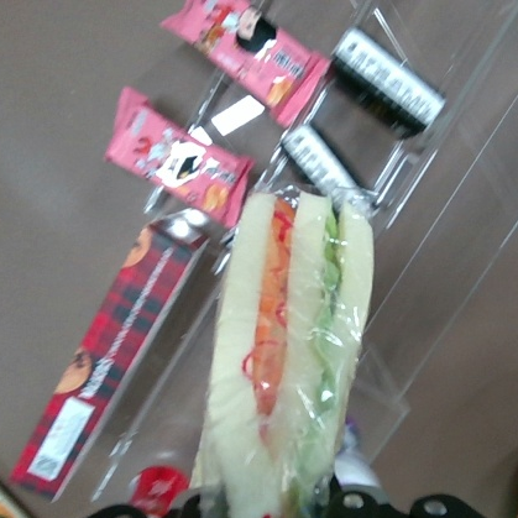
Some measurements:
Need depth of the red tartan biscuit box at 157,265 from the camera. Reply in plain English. Maybe 0.341 metres.
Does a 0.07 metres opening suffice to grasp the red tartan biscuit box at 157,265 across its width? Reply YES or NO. YES
